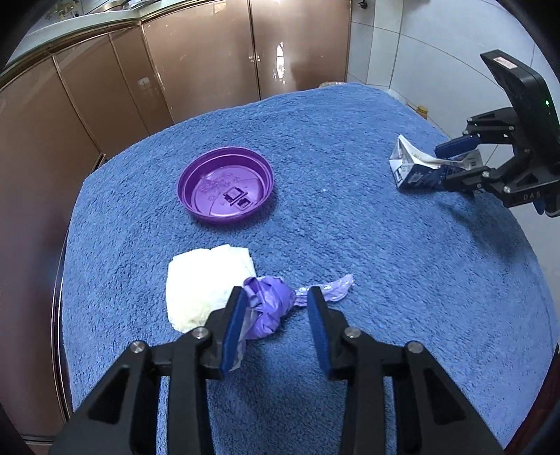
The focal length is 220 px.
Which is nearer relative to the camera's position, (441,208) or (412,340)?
(412,340)

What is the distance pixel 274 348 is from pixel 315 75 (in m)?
1.12

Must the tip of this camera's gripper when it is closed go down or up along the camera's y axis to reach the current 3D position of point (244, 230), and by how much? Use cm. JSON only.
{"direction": "up", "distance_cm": 4.0}

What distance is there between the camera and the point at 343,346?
75 mm

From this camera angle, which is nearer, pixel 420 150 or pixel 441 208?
pixel 441 208

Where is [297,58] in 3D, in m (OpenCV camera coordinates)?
(0.093, -0.816, 0.739)

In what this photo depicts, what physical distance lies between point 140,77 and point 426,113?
1.05 meters

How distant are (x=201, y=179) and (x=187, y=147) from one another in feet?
0.26

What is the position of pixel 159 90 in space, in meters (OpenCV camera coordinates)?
(-0.528, -0.648, 0.687)

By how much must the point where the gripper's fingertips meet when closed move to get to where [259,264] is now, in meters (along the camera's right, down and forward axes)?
(-0.013, -0.013, 0.031)

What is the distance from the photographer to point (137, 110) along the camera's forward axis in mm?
518

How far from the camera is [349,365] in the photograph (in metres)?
0.07

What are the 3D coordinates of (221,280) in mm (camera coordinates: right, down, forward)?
(-39, 31, 143)

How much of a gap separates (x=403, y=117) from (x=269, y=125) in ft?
0.73

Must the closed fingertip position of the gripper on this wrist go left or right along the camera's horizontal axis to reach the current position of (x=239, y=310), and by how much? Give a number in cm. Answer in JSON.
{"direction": "left", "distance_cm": 1.8}

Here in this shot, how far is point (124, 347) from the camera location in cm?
12.7

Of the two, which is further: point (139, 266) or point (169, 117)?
point (169, 117)

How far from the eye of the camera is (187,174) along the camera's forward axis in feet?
0.61

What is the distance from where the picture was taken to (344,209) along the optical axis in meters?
0.18

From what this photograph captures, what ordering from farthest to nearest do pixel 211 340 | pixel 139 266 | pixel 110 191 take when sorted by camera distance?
1. pixel 110 191
2. pixel 139 266
3. pixel 211 340

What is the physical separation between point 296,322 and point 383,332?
64mm

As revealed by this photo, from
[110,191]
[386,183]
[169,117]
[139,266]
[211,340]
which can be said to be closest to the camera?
[211,340]

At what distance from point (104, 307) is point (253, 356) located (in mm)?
146

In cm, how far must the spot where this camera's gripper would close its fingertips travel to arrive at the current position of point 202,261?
5.9

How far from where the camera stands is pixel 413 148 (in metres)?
0.17

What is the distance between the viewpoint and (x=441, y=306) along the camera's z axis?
132mm

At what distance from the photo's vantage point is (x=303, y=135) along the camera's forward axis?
238 millimetres
